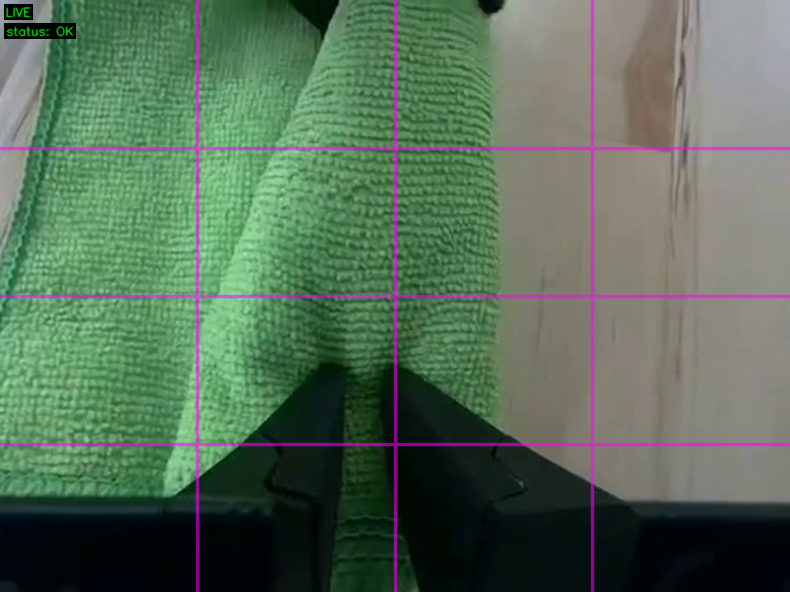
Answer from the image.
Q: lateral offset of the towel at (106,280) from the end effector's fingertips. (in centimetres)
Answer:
6 cm left.
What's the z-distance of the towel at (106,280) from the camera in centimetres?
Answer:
Around 12 cm.
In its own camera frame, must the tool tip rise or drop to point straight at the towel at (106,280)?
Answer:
Up.
